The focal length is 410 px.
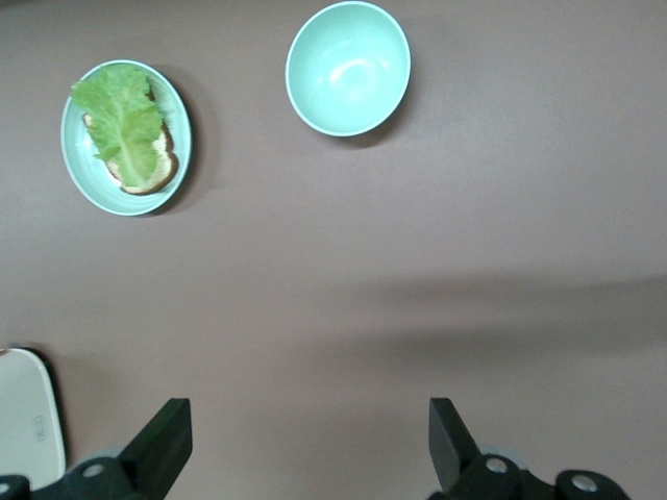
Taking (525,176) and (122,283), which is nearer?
(525,176)

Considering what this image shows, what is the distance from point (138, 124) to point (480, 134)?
0.419 metres

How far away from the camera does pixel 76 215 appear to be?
0.589 meters

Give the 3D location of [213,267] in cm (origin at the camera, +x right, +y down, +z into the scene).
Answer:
(-16.7, 1.7, 54.7)

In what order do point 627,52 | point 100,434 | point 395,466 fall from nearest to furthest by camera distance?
point 627,52 < point 395,466 < point 100,434

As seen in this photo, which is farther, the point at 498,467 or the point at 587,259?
the point at 587,259

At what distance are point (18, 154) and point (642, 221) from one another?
0.825 metres

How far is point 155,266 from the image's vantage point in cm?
56.8

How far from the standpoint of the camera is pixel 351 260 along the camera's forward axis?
49.9 cm

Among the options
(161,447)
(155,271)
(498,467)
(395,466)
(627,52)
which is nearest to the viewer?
(498,467)

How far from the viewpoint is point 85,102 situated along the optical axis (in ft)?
1.686

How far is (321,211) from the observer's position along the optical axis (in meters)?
0.500

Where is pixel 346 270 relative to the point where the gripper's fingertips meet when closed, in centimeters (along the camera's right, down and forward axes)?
(2.2, -4.3, 33.8)

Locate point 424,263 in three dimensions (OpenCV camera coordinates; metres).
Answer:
(0.104, 0.010, 0.478)

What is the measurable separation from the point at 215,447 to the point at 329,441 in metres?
0.178

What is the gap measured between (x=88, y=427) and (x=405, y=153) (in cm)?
64.4

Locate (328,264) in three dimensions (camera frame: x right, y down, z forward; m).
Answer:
(-0.010, 0.012, 0.507)

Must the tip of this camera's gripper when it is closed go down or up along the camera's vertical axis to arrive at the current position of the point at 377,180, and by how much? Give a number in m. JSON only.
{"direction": "up", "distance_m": 0.150}

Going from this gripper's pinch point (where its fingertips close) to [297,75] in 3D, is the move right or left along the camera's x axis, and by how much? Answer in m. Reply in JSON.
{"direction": "left", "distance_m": 0.033}

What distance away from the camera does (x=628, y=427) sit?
449 millimetres

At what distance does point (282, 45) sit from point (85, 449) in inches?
26.87

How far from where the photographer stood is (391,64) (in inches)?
17.11

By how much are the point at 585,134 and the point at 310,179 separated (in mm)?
306

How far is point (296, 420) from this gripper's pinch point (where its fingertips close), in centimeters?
42.0

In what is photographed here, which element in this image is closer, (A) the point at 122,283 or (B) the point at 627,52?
(B) the point at 627,52

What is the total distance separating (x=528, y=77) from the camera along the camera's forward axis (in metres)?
0.425

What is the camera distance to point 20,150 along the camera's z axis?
597 mm
